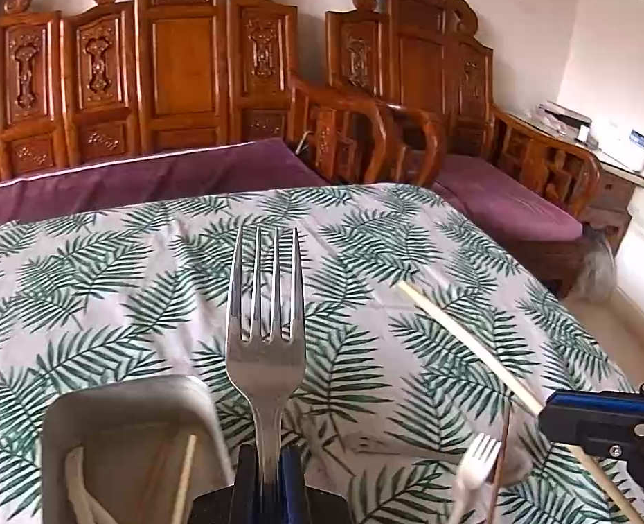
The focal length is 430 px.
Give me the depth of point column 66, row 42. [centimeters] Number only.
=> 96.2
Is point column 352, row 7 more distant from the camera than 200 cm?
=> Nope.
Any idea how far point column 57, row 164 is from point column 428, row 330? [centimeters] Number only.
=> 113.7
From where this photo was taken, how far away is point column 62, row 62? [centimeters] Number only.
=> 97.5
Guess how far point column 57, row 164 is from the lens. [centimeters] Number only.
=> 106.7
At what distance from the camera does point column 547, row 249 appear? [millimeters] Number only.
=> 1141
